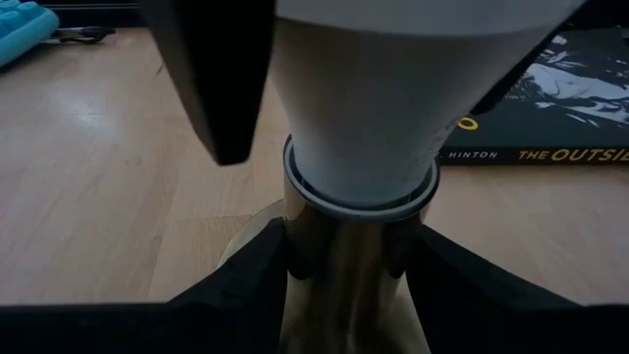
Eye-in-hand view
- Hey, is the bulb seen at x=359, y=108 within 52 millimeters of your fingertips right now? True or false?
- False
